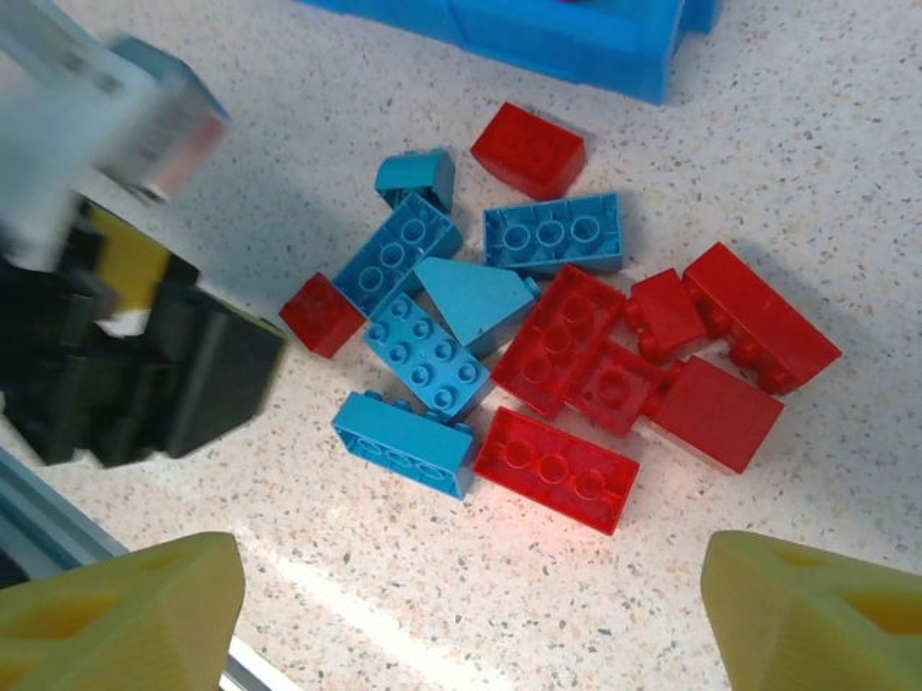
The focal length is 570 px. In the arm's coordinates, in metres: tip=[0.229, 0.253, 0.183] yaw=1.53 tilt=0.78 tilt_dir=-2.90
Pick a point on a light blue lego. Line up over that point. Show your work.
Light blue lego: pixel (430, 452)
Spot straight below the gripper: (572, 532)
Error right in the image ~ -0.055 m
Error up in the image ~ 0.033 m
Image right, in the arm's axes = (cos(yaw), sin(yaw)) = (cos(1.53), sin(1.53)) = (0.041, 0.999)
Image up, in the arm's axes = (-sin(yaw), cos(yaw)) = (-0.999, 0.041)
Move = error right * image right + error up * image up = -0.055 * (0.041, 0.999) + 0.033 * (-0.999, 0.041) = (-0.035, -0.054) m
Target = tip + move = (0.229, 0.253) + (-0.035, -0.054) = (0.194, 0.199) m
Distance to move = sqrt((-0.035)**2 + (-0.054)**2) = 0.064 m
Lined up before moving (within 0.02 m)? 0.064 >= 0.02, so no
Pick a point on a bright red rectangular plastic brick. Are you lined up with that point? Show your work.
Bright red rectangular plastic brick: pixel (770, 334)
Spot straight below the gripper: (572, 532)
Error right in the image ~ 0.084 m
Error up in the image ~ 0.073 m
Image right, in the arm's axes = (cos(yaw), sin(yaw)) = (cos(1.53), sin(1.53)) = (0.041, 0.999)
Image up, in the arm's axes = (-sin(yaw), cos(yaw)) = (-0.999, 0.041)
Move = error right * image right + error up * image up = 0.084 * (0.041, 0.999) + 0.073 * (-0.999, 0.041) = (-0.069, 0.087) m
Target = tip + move = (0.229, 0.253) + (-0.069, 0.087) = (0.160, 0.340) m
Distance to move = sqrt((-0.069)**2 + 0.087**2) = 0.111 m
Lined up (within 0.02 m)? 0.111 >= 0.02, so no
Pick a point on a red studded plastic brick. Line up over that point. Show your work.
Red studded plastic brick: pixel (555, 468)
Spot straight below the gripper: (572, 532)
Error right in the image ~ -0.004 m
Error up in the image ~ 0.026 m
Image right, in the arm's axes = (cos(yaw), sin(yaw)) = (cos(1.53), sin(1.53)) = (0.041, 0.999)
Image up, in the arm's axes = (-sin(yaw), cos(yaw)) = (-0.999, 0.041)
Move = error right * image right + error up * image up = -0.004 * (0.041, 0.999) + 0.026 * (-0.999, 0.041) = (-0.026, -0.003) m
Target = tip + move = (0.229, 0.253) + (-0.026, -0.003) = (0.203, 0.250) m
Distance to move = sqrt((-0.026)**2 + (-0.003)**2) = 0.026 m
Lined up before moving (within 0.02 m)? 0.026 >= 0.02, so no
